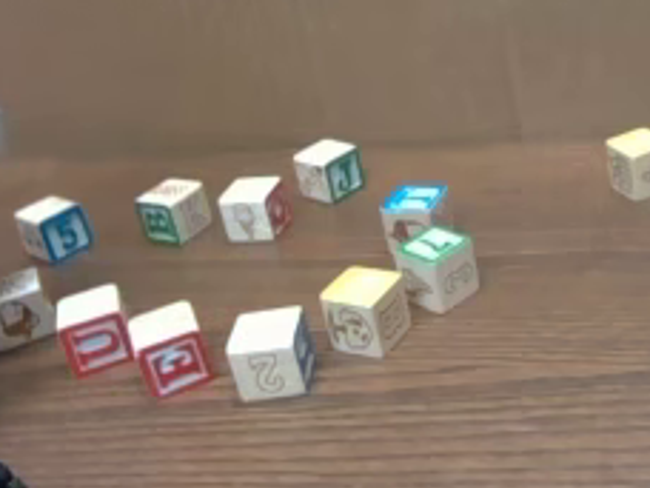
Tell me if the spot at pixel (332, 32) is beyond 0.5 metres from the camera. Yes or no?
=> Yes
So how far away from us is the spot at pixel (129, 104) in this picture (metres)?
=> Around 0.777 metres.
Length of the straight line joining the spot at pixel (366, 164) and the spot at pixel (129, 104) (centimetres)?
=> 22.2 centimetres
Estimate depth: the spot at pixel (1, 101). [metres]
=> The depth is 0.831 metres.
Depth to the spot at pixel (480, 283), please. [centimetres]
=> Looks like 48.6 centimetres.
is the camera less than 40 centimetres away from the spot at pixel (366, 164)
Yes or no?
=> No
